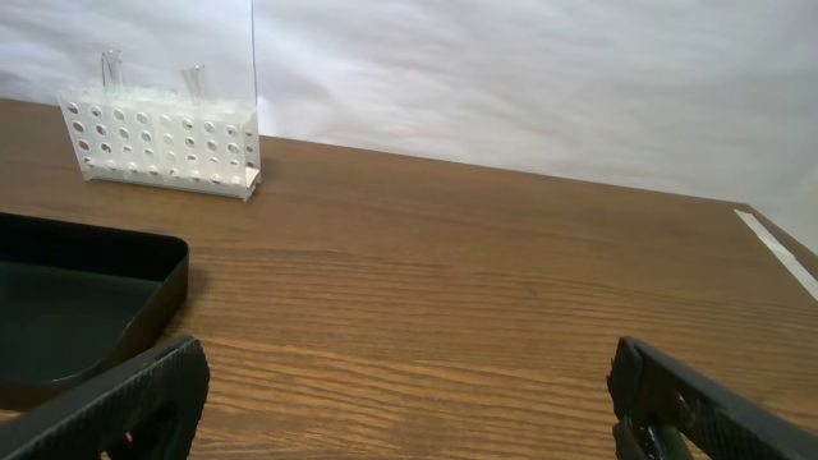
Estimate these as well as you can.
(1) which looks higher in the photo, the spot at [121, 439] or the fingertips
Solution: the fingertips
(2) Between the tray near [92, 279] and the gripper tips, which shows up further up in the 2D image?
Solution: the tray near [92, 279]
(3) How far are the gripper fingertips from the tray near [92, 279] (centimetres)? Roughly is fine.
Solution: 34
